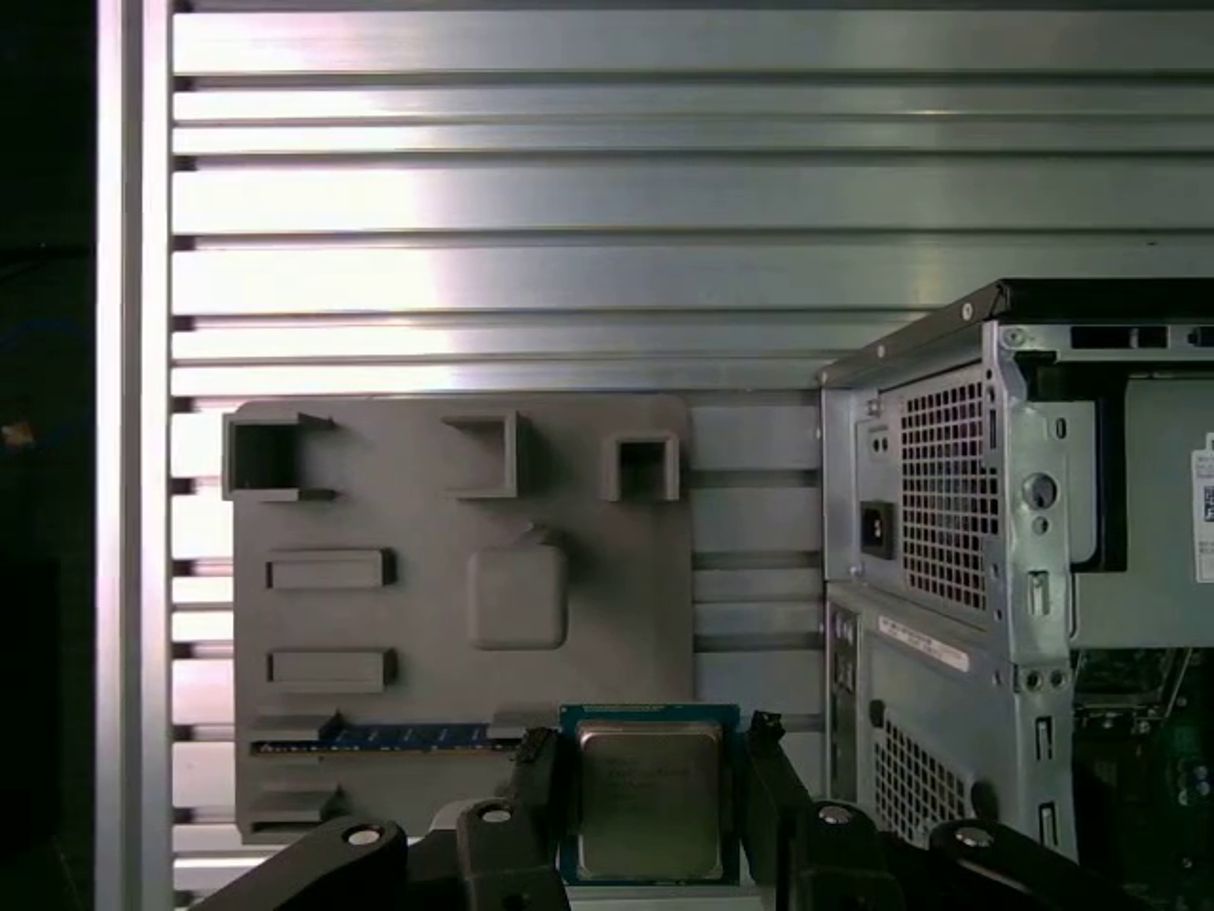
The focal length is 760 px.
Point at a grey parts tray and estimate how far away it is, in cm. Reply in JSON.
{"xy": [372, 511], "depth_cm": 35.9}
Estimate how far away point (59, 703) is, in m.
1.202
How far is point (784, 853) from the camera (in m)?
0.113
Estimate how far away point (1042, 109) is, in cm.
37.3
